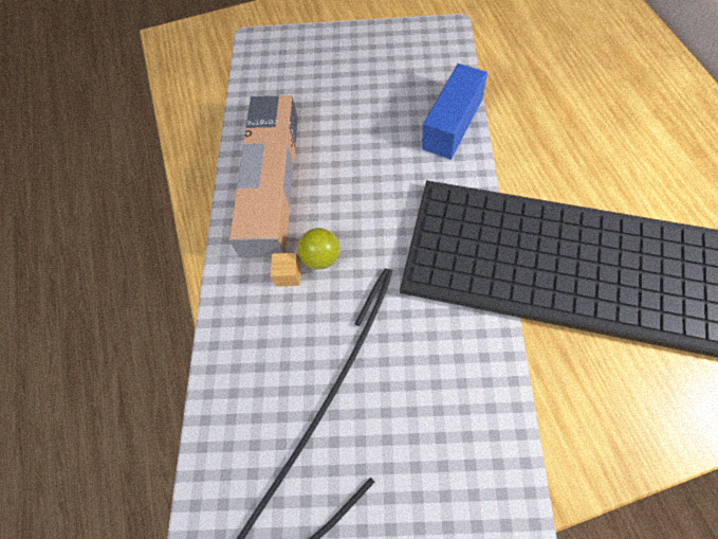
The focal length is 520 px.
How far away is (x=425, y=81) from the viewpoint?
2.078 feet

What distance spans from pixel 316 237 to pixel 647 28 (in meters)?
0.511

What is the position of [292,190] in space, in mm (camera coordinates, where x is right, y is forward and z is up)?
(-73, 575, 87)

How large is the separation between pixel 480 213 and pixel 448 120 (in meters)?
0.107

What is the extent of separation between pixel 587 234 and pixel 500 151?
0.453ft

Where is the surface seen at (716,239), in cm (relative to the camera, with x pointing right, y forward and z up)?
(34.3, 49.1, 2.8)

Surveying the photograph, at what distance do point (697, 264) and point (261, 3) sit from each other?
0.623 metres

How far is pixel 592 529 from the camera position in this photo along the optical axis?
45.11 inches

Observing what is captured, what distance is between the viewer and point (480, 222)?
52.2cm

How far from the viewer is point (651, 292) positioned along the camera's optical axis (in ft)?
1.549

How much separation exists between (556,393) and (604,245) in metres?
0.152

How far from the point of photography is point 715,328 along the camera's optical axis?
0.453 meters

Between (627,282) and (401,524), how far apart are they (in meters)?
0.295

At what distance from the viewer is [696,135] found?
569mm

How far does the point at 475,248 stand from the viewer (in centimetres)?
50.7

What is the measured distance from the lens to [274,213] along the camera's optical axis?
517 mm

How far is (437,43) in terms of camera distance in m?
0.660

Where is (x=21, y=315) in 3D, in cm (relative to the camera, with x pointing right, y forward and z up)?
(-94.0, 149.7, -12.7)
